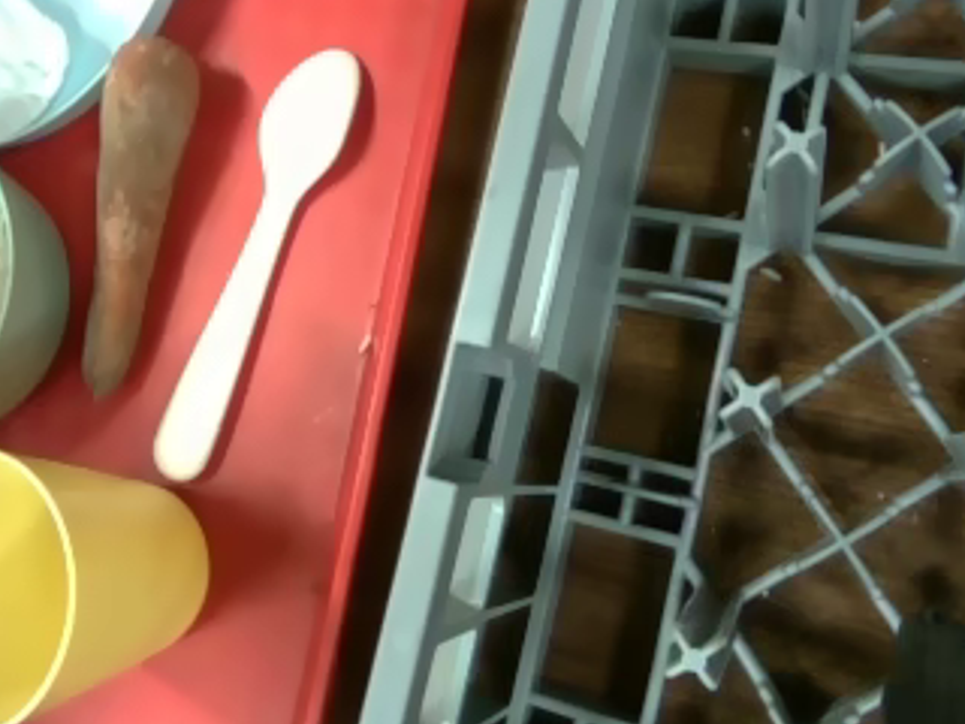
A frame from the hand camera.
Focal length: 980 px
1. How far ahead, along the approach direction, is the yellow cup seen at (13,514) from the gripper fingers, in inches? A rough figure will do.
7 in
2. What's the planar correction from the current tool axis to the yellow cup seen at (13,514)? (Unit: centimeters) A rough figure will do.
12 cm left, then 11 cm down
